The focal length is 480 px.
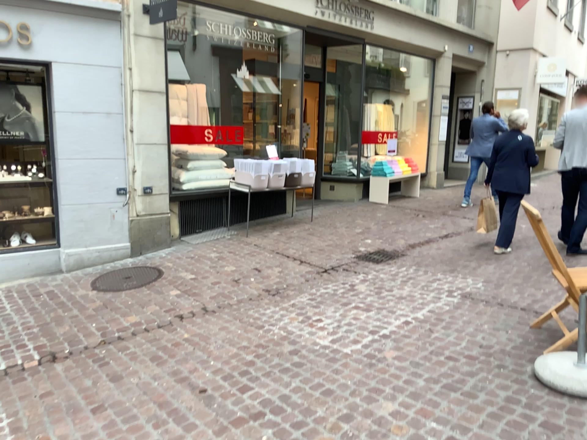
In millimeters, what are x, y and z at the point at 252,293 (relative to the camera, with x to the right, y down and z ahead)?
(-337, 677, 4461)

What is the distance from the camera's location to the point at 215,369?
9.99ft

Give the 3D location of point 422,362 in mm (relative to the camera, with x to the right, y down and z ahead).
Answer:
(807, 859, 2918)

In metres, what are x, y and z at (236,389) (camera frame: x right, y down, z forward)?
(-0.30, 0.97, 2.77)

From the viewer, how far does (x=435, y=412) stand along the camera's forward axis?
2387 mm

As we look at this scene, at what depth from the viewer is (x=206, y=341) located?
348 centimetres

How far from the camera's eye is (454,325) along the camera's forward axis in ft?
11.2

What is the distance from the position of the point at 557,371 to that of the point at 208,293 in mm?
2949

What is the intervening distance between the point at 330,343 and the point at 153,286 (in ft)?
7.46

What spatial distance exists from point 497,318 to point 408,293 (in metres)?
0.84

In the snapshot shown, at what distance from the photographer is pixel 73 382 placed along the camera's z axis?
9.90 ft

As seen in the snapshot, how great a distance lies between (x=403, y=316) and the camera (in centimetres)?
366

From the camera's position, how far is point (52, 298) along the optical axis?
15.4ft

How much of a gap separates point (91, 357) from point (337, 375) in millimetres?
1735

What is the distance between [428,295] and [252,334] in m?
1.56

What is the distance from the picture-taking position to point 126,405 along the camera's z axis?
2.69 metres

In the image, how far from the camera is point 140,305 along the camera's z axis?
14.3 ft
